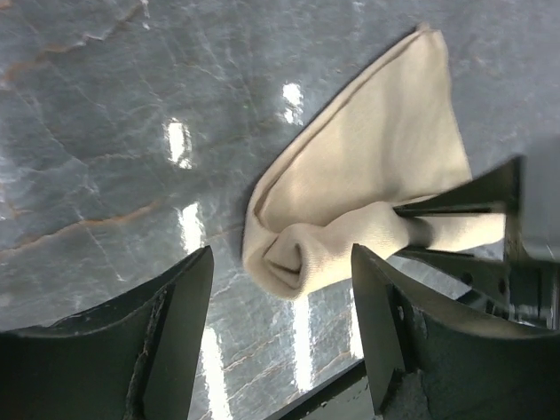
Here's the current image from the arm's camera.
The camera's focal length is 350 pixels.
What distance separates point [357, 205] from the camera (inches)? 10.0
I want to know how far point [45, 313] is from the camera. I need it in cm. 15.9
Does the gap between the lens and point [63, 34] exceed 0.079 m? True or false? true
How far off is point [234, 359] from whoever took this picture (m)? 0.230
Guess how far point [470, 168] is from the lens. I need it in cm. 33.6
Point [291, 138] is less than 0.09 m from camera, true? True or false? false
